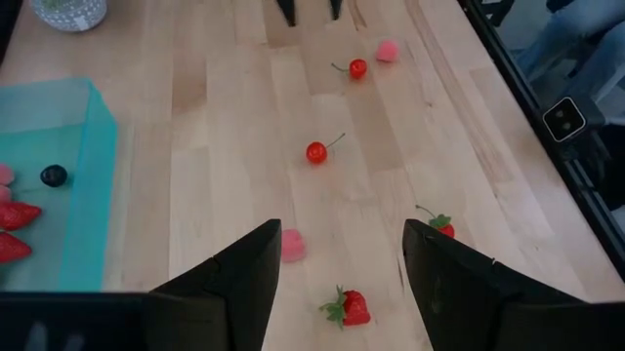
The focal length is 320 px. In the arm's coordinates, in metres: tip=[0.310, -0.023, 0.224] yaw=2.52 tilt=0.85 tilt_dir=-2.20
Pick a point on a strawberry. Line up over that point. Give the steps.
Strawberry: pixel (353, 306)
Where the gripper would land: (326, 311)
Offset right in the picture ≈ 0.024 m
Offset up in the picture ≈ 0.001 m
Picture right, in the arm's axes = (cos(yaw), sin(yaw)) = (cos(2.52), sin(2.52)) = (-0.813, 0.582)
Picture up, in the arm's axes = (-sin(yaw), cos(yaw)) = (-0.582, -0.813)
Move = offset right × picture right + offset up × picture up = 0.024 × (-0.813, 0.582) + 0.001 × (-0.582, -0.813) = (-0.020, 0.013) m
New position = tip + move = (0.310, -0.023) + (-0.020, 0.013) = (0.290, -0.010) m
Length of the move = √((-0.020)² + 0.013²) = 0.024 m
Already lined up (within 0.02 m)? 0.024 ≥ 0.02, so no
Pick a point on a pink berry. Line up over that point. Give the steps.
Pink berry: pixel (291, 243)
Where the gripper would land: (326, 311)
Offset right in the picture ≈ -0.035 m
Offset up in the picture ≈ 0.062 m
Picture right, in the arm's axes = (cos(yaw), sin(yaw)) = (cos(2.52), sin(2.52)) = (-0.813, 0.582)
Picture up, in the arm's axes = (-sin(yaw), cos(yaw)) = (-0.582, -0.813)
Move = offset right × picture right + offset up × picture up = -0.035 × (-0.813, 0.582) + 0.062 × (-0.582, -0.813) = (-0.008, -0.071) m
New position = tip + move = (0.310, -0.023) + (-0.008, -0.071) = (0.302, -0.094) m
Length of the move = √((-0.008)² + (-0.071)²) = 0.071 m
Already lined up (within 0.02 m)? 0.071 ≥ 0.02, so no
